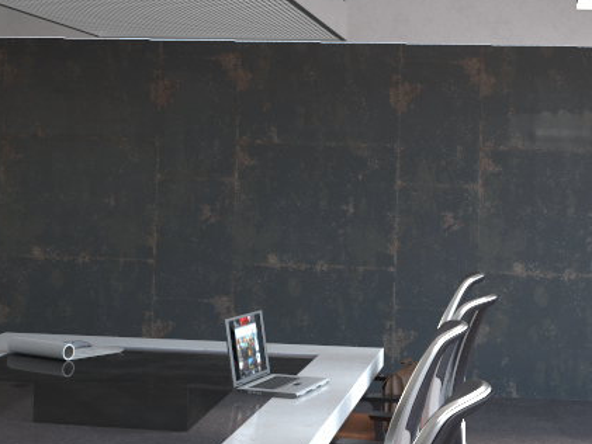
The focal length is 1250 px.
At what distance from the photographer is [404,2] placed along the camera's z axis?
9.01 meters

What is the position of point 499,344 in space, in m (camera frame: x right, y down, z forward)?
(1.47, 0.89, 8.99)

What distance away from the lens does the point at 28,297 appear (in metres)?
9.59

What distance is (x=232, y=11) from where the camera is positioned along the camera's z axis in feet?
18.6

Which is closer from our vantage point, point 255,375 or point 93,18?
point 255,375

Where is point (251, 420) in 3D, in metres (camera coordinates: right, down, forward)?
(-0.15, 0.67, 4.31)

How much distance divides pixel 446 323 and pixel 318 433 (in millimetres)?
603

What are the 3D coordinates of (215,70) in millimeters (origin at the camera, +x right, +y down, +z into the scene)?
(-593, -1124, 9280)

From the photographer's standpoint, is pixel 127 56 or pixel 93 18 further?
pixel 127 56

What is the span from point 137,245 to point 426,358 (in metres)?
6.10

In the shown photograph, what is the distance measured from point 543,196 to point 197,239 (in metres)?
2.57

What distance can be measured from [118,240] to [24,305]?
874mm

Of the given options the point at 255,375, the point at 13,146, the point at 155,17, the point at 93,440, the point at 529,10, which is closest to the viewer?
the point at 93,440

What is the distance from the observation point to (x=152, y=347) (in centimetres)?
599

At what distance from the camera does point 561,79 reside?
8.83 meters

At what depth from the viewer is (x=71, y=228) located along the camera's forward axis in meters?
9.52

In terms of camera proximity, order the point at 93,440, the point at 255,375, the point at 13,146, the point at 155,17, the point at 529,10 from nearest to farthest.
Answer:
the point at 93,440
the point at 255,375
the point at 155,17
the point at 529,10
the point at 13,146

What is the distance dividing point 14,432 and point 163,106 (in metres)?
5.47

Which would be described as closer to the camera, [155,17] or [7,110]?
[155,17]

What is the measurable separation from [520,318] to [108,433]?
5.33 meters

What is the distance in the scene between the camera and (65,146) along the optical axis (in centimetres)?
950

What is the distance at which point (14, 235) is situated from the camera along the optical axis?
9.60 meters

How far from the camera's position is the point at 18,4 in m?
5.69
